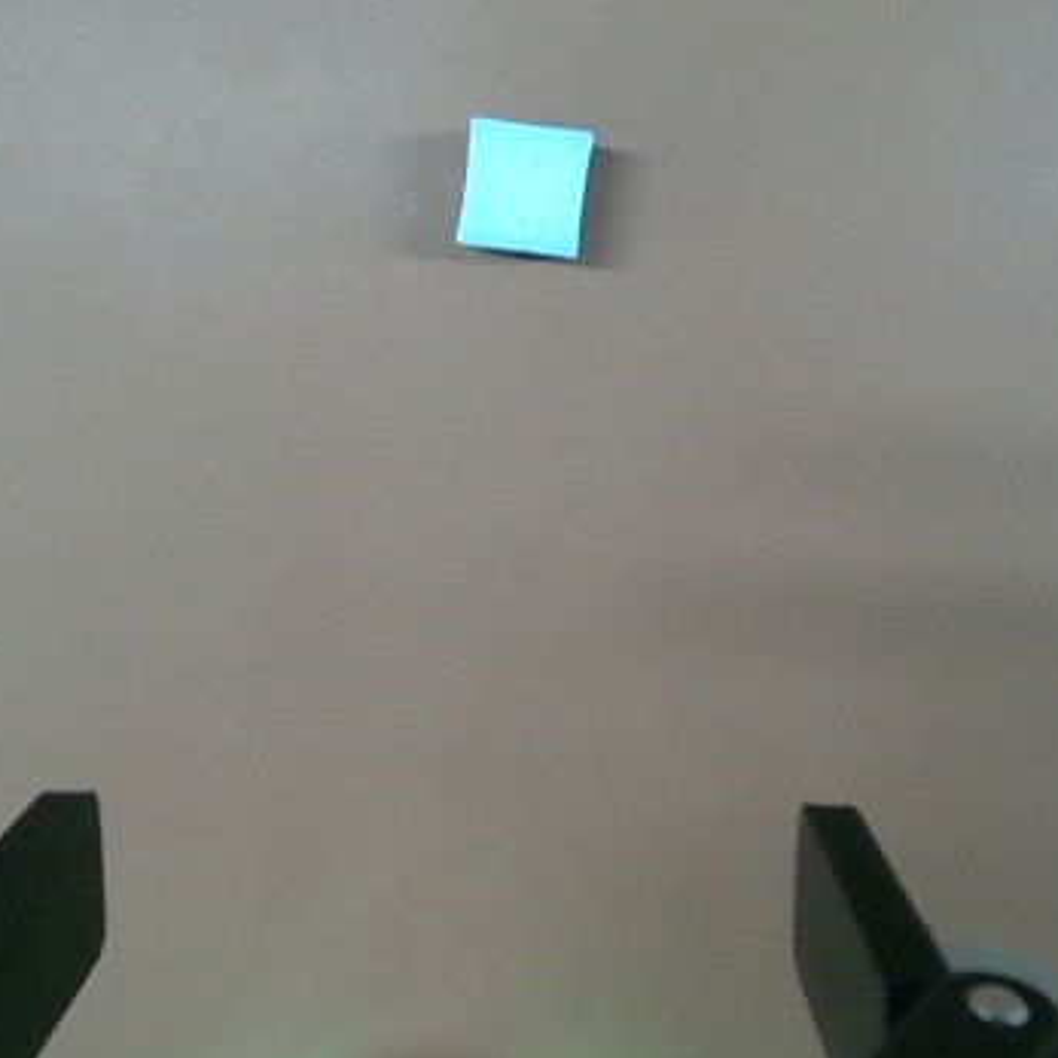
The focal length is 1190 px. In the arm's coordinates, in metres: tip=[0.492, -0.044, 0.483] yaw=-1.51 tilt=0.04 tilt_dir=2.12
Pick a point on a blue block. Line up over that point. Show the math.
Blue block: at (525, 190)
Spot straight below the gripper: (538, 442)
Error right in the image ≈ -0.002 m
Error up in the image ≈ 0.131 m
Image right, in the arm's axes = (cos(yaw), sin(yaw)) = (cos(-1.51), sin(-1.51)) = (0.061, -0.998)
Image up, in the arm's axes = (-sin(yaw), cos(yaw)) = (0.998, 0.061)
Move = error right × image right + error up × image up = -0.002 × (0.061, -0.998) + 0.131 × (0.998, 0.061) = (0.131, 0.010) m
New position = tip + move = (0.492, -0.044) + (0.131, 0.010) = (0.623, -0.034) m
Distance to move = √(0.131² + 0.010²) = 0.131 m
Lined up before the move (within 0.02 m)? 0.131 ≥ 0.02, so no
